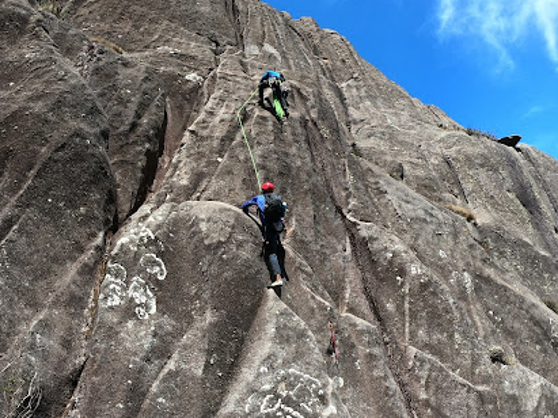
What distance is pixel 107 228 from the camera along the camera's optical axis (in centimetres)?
1681

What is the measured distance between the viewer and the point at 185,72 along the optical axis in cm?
2470

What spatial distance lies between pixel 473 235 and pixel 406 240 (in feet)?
17.1

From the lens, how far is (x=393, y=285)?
63.1 feet

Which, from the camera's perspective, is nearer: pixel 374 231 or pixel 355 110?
pixel 374 231

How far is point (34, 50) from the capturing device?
19497 mm

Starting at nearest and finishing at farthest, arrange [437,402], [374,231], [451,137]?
[437,402], [374,231], [451,137]

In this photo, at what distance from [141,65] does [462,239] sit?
15.0 m

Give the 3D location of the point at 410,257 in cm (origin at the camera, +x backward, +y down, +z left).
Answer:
(-1999, 170, -462)

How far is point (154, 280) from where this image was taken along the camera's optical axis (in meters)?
15.5

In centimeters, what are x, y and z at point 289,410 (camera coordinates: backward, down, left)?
(-1338, 482, -25)

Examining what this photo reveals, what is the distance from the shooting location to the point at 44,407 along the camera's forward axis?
511 inches

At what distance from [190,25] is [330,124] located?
10165 mm

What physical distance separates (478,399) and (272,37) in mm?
24002

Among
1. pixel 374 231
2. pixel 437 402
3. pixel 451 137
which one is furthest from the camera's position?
pixel 451 137

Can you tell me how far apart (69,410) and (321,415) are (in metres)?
6.13

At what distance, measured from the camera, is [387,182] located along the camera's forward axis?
80.0ft

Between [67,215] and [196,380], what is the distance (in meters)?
6.28

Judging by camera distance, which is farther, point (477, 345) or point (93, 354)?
point (477, 345)

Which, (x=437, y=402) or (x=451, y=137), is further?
(x=451, y=137)

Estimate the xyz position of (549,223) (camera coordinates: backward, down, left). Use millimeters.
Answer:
(-31287, 760, -14579)

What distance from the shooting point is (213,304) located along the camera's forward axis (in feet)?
49.2

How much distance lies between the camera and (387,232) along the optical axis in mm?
20904
